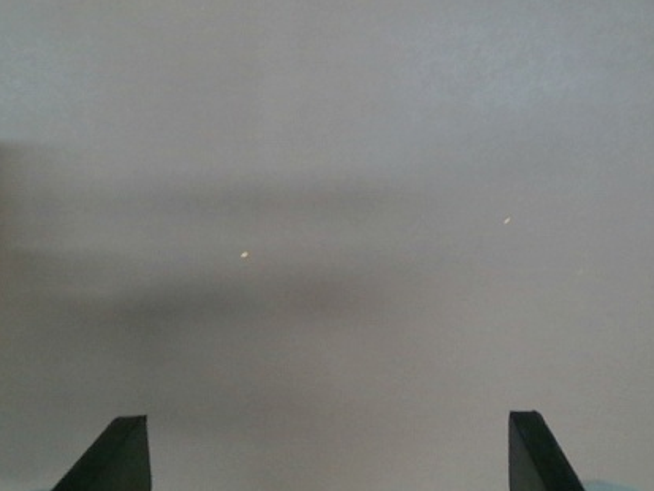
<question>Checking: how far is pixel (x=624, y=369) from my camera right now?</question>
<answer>About 55.9 centimetres.</answer>
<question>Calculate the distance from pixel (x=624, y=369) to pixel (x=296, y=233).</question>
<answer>33.1 centimetres or so.</answer>
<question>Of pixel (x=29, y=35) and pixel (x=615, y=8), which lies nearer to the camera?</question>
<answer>Pixel (x=615, y=8) is nearer.</answer>
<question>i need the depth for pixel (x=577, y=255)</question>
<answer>Roughly 54.4 centimetres from the viewpoint.</answer>
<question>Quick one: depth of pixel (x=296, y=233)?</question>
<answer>Approximately 57.8 centimetres.</answer>
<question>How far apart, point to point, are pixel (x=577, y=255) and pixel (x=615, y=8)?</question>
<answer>21.9 centimetres or so.</answer>
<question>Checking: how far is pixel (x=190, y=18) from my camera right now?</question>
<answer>Close to 55.0 centimetres.</answer>
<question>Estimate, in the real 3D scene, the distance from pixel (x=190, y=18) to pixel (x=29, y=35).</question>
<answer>15.6 centimetres or so.</answer>
